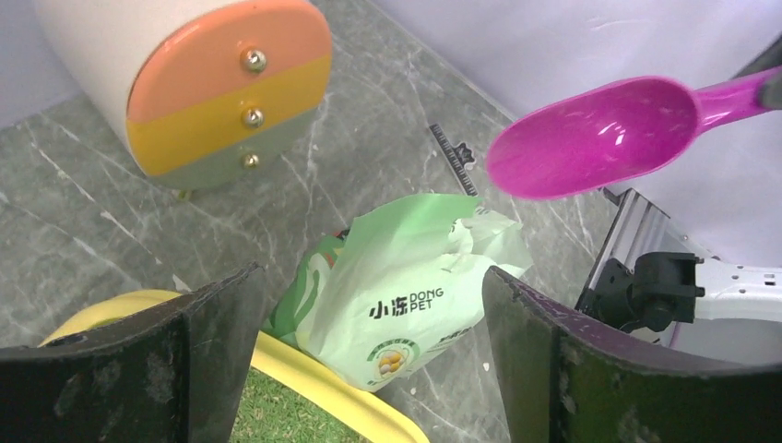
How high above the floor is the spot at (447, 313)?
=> 19.6 centimetres
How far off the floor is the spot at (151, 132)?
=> 15.7 centimetres
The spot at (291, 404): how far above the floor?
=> 2.7 centimetres
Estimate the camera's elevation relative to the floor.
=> 47.9 centimetres
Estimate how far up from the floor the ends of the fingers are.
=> 34.4 centimetres
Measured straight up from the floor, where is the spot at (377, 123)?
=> 0.0 centimetres
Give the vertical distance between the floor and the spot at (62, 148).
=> 0.0 centimetres
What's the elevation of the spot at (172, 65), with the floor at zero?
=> 22.2 centimetres
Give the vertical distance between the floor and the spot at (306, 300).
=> 11.2 centimetres
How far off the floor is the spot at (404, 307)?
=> 20.8 centimetres
